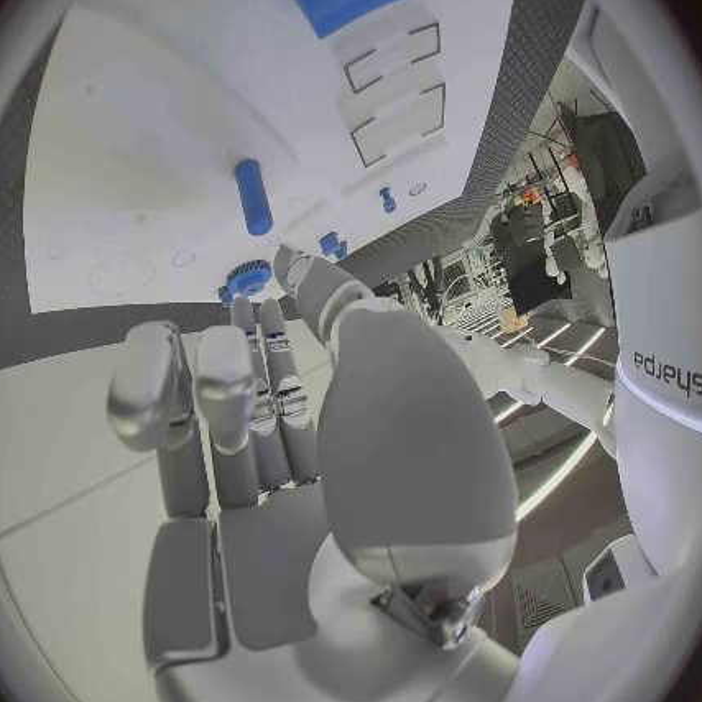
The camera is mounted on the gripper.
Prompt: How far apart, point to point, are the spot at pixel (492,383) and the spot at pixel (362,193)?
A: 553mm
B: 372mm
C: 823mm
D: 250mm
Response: B

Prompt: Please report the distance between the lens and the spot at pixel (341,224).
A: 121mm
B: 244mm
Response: B

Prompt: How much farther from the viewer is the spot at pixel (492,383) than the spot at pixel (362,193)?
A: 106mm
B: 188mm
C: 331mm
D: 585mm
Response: B

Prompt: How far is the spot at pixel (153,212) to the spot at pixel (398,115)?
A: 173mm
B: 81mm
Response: A

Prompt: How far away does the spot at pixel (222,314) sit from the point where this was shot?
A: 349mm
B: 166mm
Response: A

